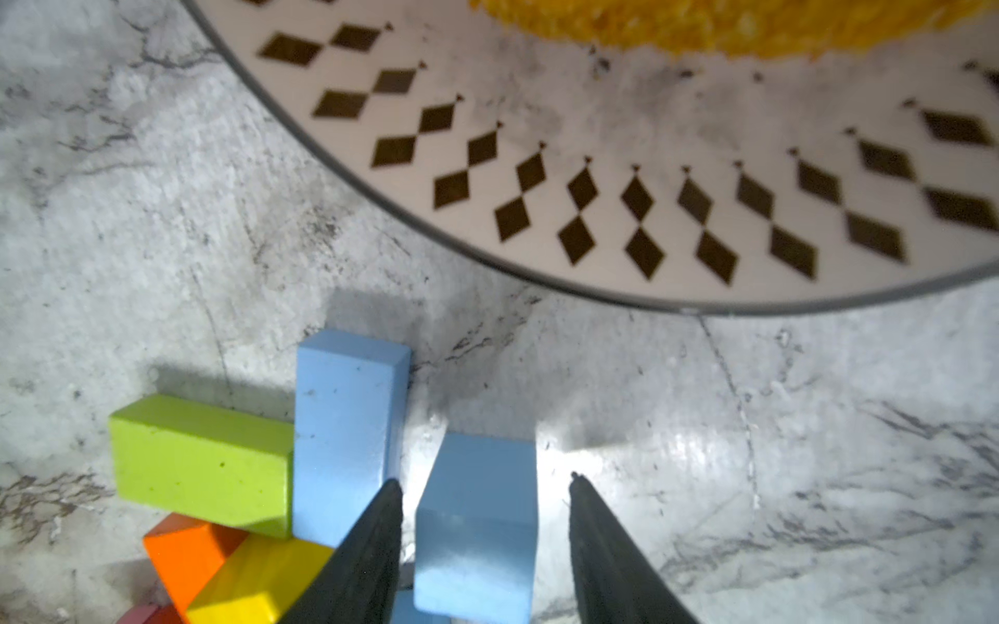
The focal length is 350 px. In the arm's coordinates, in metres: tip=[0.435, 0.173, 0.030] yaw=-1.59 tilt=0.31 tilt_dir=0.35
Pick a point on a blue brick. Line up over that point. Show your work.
Blue brick: pixel (476, 512)
Spot straight below the gripper: (488, 501)
Error right in the picture: about -0.001 m
Error up in the picture: about 0.006 m (measured in the arm's xy plane; from this camera angle, the point appears below the landing spot)
Picture right, in the arm's axes = (cos(yaw), sin(yaw)) = (cos(-1.59), sin(-1.59)) = (-0.019, -1.000)
Picture up, in the arm's axes = (-sin(yaw), cos(yaw)) = (1.000, -0.019)
Move = error right * picture right + error up * picture up = -0.001 * (-0.019, -1.000) + 0.006 * (1.000, -0.019) = (0.006, 0.001) m
Target = tip + move = (0.435, 0.173) + (0.006, 0.001) = (0.441, 0.174) m
Length of the move = sqrt(0.006^2 + 0.001^2) = 0.006 m
Lined up already (within 0.02 m)? 0.006 < 0.02, so yes
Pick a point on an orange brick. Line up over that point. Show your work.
Orange brick: pixel (189, 547)
Spot straight below the gripper: (488, 501)
Error right in the picture: about -0.100 m
Error up in the picture: about -0.029 m
Picture right, in the arm's axes = (cos(yaw), sin(yaw)) = (cos(-1.59), sin(-1.59)) = (-0.019, -1.000)
Picture up, in the arm's axes = (-sin(yaw), cos(yaw)) = (1.000, -0.019)
Move = error right * picture right + error up * picture up = -0.100 * (-0.019, -1.000) + (-0.029) * (1.000, -0.019) = (-0.027, 0.101) m
Target = tip + move = (0.435, 0.173) + (-0.027, 0.101) = (0.408, 0.274) m
Length of the move = sqrt((-0.027)^2 + 0.101^2) = 0.105 m
Lined up already (within 0.02 m)? 0.105 >= 0.02, so no
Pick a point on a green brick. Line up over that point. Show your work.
Green brick: pixel (203, 460)
Spot straight below the gripper: (488, 501)
Error right in the picture: about -0.089 m
Error up in the picture: about 0.003 m
Picture right, in the arm's axes = (cos(yaw), sin(yaw)) = (cos(-1.59), sin(-1.59)) = (-0.019, -1.000)
Picture up, in the arm's axes = (-sin(yaw), cos(yaw)) = (1.000, -0.019)
Move = error right * picture right + error up * picture up = -0.089 * (-0.019, -1.000) + 0.003 * (1.000, -0.019) = (0.005, 0.089) m
Target = tip + move = (0.435, 0.173) + (0.005, 0.089) = (0.440, 0.262) m
Length of the move = sqrt(0.005^2 + 0.089^2) = 0.089 m
Lined up already (within 0.02 m)? 0.089 >= 0.02, so no
